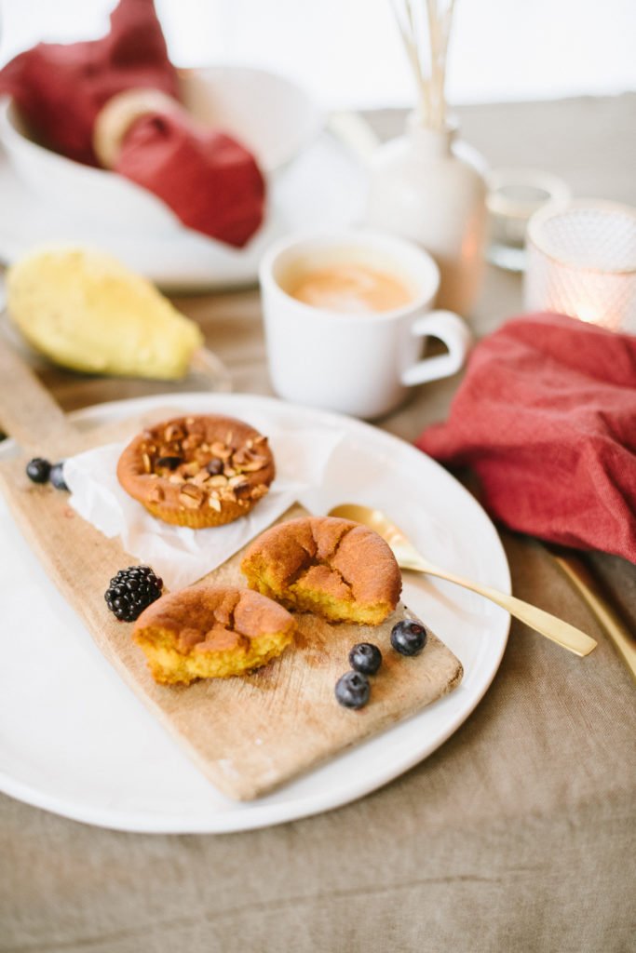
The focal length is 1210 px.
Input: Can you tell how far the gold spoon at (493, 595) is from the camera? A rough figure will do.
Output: 51 cm
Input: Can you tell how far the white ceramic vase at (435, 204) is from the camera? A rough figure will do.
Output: 65 cm
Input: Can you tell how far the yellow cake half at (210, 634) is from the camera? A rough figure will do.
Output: 48 cm
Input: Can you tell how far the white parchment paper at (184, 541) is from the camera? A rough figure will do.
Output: 54 cm
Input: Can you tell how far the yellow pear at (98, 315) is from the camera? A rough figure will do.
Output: 62 cm
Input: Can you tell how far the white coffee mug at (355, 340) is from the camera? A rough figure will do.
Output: 60 cm
